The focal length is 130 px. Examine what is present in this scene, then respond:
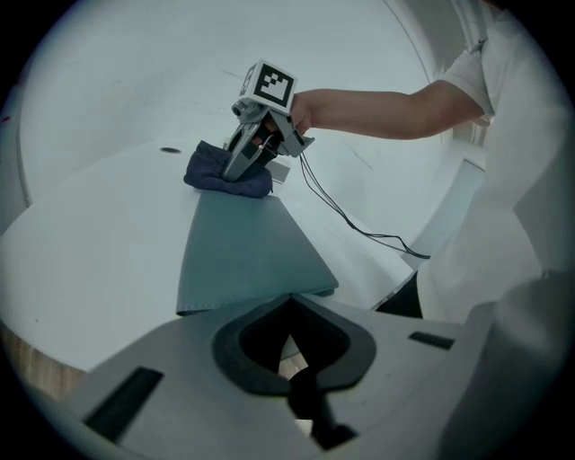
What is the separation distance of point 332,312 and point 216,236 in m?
0.121

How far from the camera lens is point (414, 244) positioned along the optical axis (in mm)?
1227

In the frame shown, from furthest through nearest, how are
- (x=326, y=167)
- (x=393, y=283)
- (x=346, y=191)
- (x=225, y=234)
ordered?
(x=346, y=191) > (x=326, y=167) > (x=393, y=283) > (x=225, y=234)

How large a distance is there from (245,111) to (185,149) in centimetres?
32.5

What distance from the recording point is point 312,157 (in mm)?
586

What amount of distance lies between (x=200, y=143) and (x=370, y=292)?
0.334 m

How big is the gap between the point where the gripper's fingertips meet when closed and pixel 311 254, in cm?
5.2

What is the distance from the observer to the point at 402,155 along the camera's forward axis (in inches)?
31.37

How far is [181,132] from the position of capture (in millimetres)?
337

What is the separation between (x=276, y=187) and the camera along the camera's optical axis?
388 mm

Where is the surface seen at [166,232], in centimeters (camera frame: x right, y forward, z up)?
(-11.7, 10.5, -0.4)

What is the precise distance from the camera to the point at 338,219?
0.415 metres

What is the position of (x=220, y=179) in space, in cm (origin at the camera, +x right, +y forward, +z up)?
(-10.5, 19.0, 7.5)

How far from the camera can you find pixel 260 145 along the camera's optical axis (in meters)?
0.192

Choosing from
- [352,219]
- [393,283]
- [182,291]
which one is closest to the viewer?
[182,291]

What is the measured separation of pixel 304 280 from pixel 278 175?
0.382 m

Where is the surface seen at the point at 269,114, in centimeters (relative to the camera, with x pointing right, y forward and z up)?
(-2.7, 15.5, 15.7)

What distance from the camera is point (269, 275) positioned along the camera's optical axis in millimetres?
120

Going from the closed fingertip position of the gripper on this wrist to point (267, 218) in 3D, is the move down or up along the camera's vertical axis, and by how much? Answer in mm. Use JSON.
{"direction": "up", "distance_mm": 66}

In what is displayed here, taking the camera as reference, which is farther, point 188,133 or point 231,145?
point 188,133

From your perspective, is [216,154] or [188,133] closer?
[216,154]

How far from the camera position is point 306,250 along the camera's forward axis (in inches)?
6.16

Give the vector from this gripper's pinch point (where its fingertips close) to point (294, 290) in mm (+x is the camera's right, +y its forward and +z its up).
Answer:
(-3, 4, -2)

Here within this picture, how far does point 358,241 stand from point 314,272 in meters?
0.250

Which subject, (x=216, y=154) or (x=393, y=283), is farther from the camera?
(x=393, y=283)

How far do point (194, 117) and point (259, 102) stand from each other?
0.398 metres

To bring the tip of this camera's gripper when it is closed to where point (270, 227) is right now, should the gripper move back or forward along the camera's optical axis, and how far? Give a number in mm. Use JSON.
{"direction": "forward", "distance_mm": 58}
